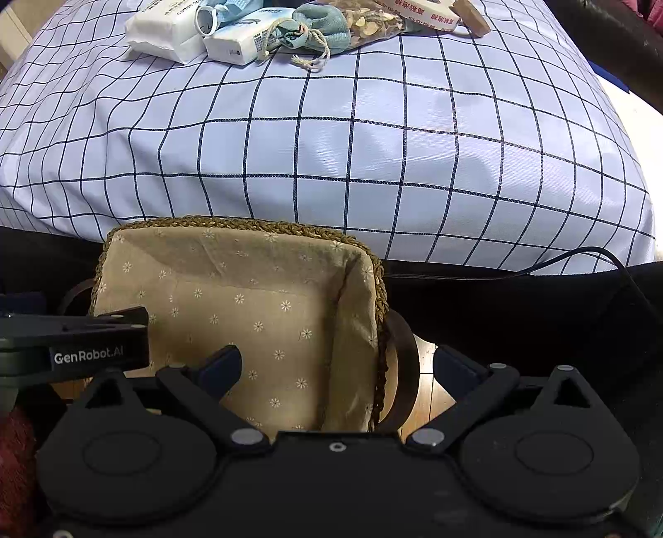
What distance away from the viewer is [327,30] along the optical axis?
17.5 centimetres

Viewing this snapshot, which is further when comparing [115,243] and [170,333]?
[170,333]

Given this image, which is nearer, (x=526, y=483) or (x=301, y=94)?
(x=526, y=483)

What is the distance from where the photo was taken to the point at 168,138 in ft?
0.615

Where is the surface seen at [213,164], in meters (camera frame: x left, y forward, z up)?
(0.087, 0.191, 0.074)

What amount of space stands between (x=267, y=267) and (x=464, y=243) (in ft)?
0.521

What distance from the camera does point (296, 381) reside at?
270 millimetres

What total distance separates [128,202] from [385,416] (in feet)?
0.853

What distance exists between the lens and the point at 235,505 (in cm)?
3.7

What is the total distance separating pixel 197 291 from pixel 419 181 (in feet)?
0.765

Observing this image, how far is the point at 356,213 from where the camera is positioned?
211mm

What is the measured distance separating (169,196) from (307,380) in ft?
0.651

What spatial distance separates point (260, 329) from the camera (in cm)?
28.1

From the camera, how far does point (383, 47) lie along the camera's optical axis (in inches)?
7.93

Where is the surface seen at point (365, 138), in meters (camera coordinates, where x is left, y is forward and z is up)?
(-0.016, 0.185, 0.086)

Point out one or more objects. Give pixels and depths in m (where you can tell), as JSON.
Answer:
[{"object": "black cable", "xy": [592, 249]}, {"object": "teal drawstring pouch", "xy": [319, 25], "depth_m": 0.172}, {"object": "red-lettered box", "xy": [427, 13]}]

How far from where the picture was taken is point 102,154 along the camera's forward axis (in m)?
0.194

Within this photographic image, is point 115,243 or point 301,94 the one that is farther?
point 115,243
